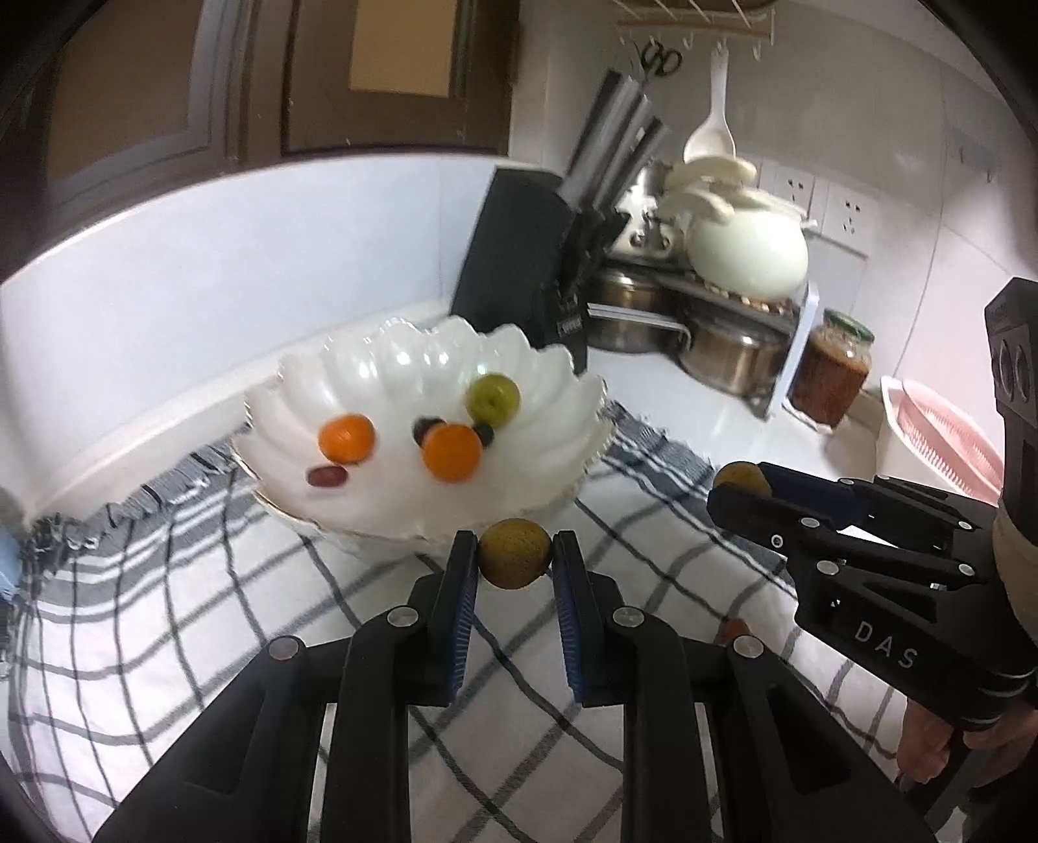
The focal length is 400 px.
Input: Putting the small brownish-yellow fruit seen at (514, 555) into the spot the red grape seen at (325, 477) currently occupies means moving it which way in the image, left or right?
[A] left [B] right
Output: A
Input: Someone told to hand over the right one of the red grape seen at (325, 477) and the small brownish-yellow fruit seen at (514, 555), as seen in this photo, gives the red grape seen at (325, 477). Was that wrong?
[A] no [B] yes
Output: B
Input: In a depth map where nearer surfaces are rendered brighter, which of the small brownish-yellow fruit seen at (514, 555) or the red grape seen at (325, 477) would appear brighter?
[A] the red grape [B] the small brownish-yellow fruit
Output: B
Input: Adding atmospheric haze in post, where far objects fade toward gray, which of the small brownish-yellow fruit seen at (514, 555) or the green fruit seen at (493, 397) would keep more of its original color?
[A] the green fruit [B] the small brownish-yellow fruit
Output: B
